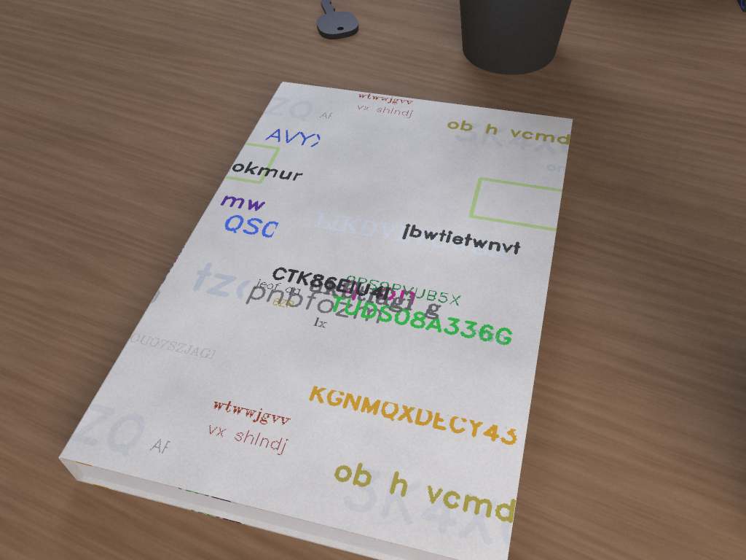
Question: i need the depth for the key at pixel (336, 22)
A) 76.9 centimeters
B) 43.8 centimeters
Answer: B

Question: Find out if the book at pixel (347, 331) is farther than 20 centimeters from the camera
A) Yes
B) No
Answer: A

Question: So how far away from us is the point at (568, 259) in this picture?
A) 31.1 centimeters
B) 19.8 centimeters
Answer: A

Question: Compute the depth of the point at (658, 403) in camera coordinates.
A) 26.4 centimeters
B) 43.0 centimeters
Answer: A

Question: How far back from the lens is the point at (103, 475)?
A) 24.8 centimeters
B) 13.7 centimeters
Answer: A

